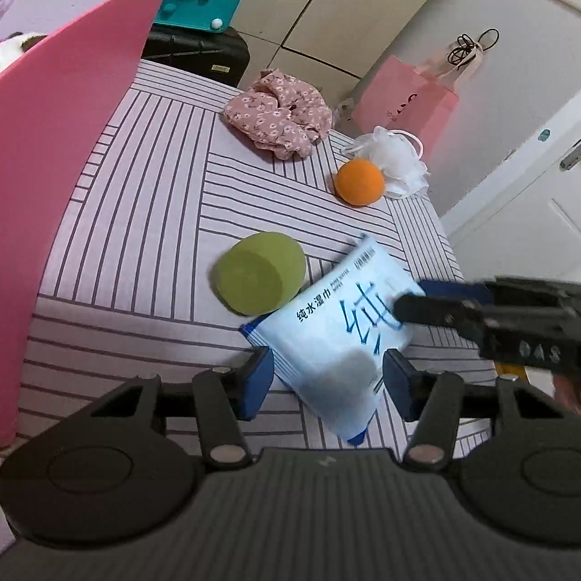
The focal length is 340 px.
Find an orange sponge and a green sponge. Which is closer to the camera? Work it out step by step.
Orange sponge: pixel (360, 182), depth ≈ 27.3 cm
Green sponge: pixel (260, 278), depth ≈ 16.0 cm
Depths: 16.0 < 27.3
Closer: green sponge
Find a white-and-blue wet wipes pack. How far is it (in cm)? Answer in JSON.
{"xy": [321, 342], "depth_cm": 17.3}
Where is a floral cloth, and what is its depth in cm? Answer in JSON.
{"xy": [276, 115], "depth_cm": 24.0}
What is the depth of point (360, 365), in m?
0.178
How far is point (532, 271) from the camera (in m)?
1.195
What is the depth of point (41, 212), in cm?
9.9
